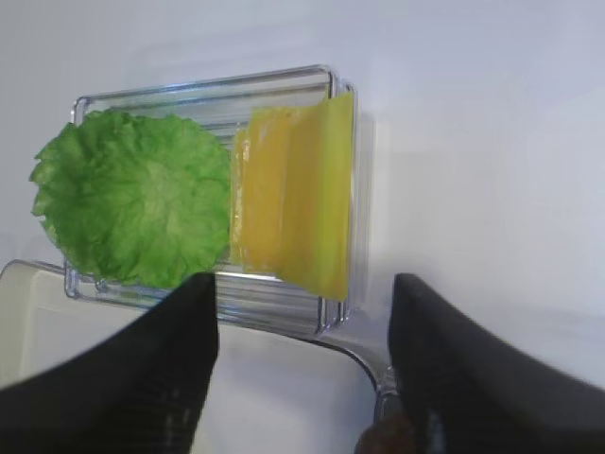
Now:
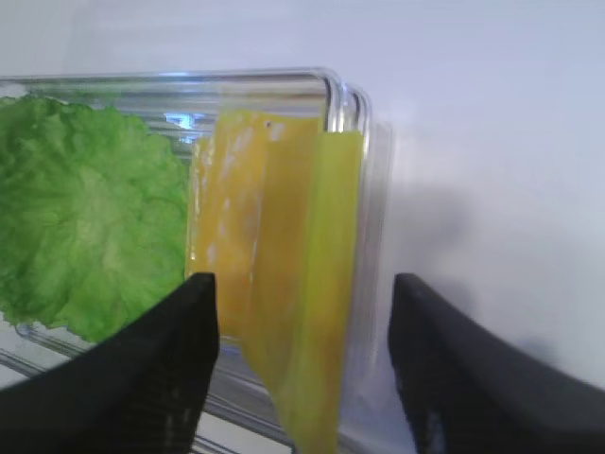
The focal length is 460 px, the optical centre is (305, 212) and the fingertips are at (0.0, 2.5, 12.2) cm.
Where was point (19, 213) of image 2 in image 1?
[104, 194]
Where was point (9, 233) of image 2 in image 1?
[97, 209]
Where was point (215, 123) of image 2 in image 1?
[248, 119]
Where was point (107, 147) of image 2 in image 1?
[167, 144]
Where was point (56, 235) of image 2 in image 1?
[128, 213]
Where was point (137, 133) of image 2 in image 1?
[190, 132]
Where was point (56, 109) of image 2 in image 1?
[129, 119]
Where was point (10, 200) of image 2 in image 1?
[98, 184]
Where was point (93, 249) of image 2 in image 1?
[157, 221]
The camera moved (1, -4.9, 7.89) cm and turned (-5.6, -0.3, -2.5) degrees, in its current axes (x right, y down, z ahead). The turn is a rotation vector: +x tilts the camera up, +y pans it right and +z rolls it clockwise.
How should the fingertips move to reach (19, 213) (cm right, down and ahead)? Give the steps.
Same point in image 1: (104, 194)
Lens distortion: small
Without the rotation = (104, 194) rotated by (5.6, 0.3, 2.5) degrees = (107, 140)
Disparity in x = 107 - 19 = 88 px
Pixels from centre = 107 - 305 = -198 px
Depth = (focal length × move right - pixels from centre × move ahead) / disparity = (460 × 1 - (-198) × 7.89) / 88 = (460 - (-1562.22)) / 88 = 2022.22 / 88 = 23.0 cm
Right of the camera ≈ -14.1 cm
Down from the camera ≈ 0.0 cm
From the fingertips = (right, down, depth) - fingertips = (-14.1, 0.0, 23.0) - (0.0, 2.5, 12.2) = (-14.1, -2.5, 10.8) cm
Is that point where the fingertips would close? no
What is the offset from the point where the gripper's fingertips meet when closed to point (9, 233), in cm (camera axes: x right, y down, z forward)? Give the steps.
Same point in image 1: (97, 209)
Lens distortion: small
Without the rotation = (97, 209) rotated by (5.6, 0.3, 2.5) degrees = (100, 155)
Disparity in x = 100 - 9 = 91 px
Pixels from centre = 100 - 305 = -205 px
Depth = (focal length × move right - pixels from centre × move ahead) / disparity = (460 × 1 - (-205) × 7.89) / 91 = (460 - (-1617.45)) / 91 = 2077.45 / 91 = 22.8 cm
Right of the camera ≈ -14.4 cm
Down from the camera ≈ 1.0 cm
From the fingertips = (right, down, depth) - fingertips = (-14.4, 1.0, 22.8) - (0.0, 2.5, 12.2) = (-14.4, -1.5, 10.6) cm
Is that point where the fingertips would close? no
